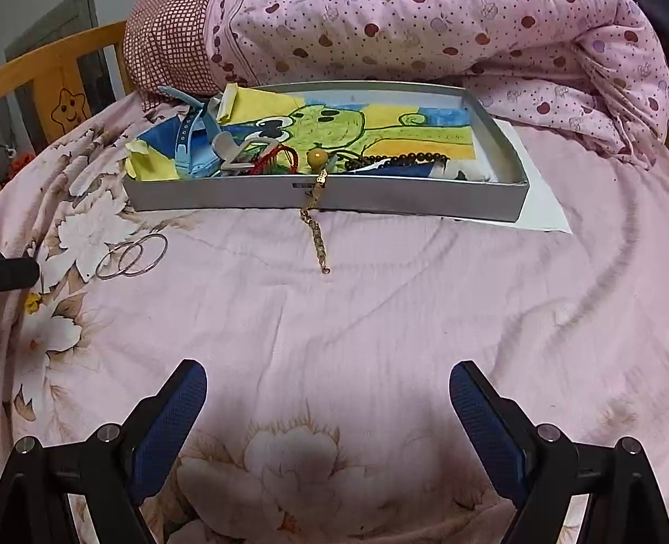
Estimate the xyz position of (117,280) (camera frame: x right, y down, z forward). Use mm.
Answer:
(-158, 6, 205)

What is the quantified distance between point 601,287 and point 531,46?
35.7 centimetres

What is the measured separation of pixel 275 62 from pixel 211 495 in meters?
0.498

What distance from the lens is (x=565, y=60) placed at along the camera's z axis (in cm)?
31.6

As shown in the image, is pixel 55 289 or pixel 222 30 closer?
pixel 55 289

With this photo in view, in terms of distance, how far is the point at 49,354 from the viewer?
0.500 ft

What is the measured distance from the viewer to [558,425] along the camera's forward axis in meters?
0.120

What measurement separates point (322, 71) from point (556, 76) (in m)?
0.348

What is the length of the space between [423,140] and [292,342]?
265 mm

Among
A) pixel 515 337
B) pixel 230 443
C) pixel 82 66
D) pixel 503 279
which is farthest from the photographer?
pixel 82 66

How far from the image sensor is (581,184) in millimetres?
261

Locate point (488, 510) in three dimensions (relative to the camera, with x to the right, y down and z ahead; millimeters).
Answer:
(64, 98, 99)

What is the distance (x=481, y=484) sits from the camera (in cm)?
10.9

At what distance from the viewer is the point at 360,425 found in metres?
0.135

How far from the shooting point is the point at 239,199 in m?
0.250

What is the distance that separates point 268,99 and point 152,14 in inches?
12.50

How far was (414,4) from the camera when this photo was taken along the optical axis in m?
0.289

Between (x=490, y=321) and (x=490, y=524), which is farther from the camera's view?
(x=490, y=321)

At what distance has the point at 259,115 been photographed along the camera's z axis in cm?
40.4

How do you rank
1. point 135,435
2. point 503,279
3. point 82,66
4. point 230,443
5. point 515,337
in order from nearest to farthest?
point 135,435 < point 230,443 < point 515,337 < point 503,279 < point 82,66

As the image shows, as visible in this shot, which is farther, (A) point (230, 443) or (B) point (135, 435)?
(A) point (230, 443)

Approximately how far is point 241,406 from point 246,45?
457 millimetres

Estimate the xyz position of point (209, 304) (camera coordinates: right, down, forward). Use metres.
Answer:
(-0.075, 0.019, 0.189)
